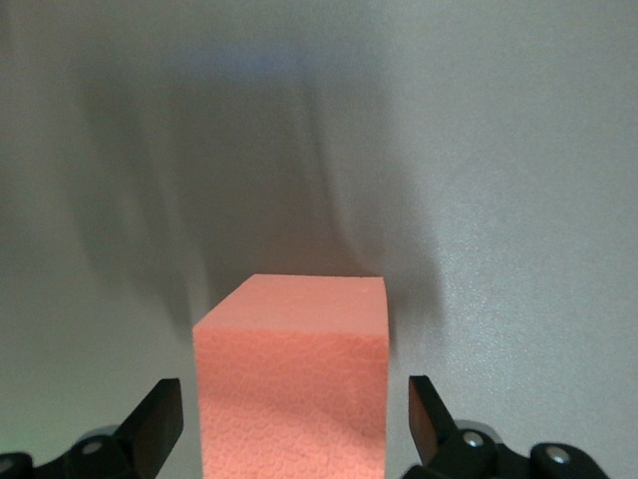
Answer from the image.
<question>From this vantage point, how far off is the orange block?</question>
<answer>Roughly 11.2cm</answer>
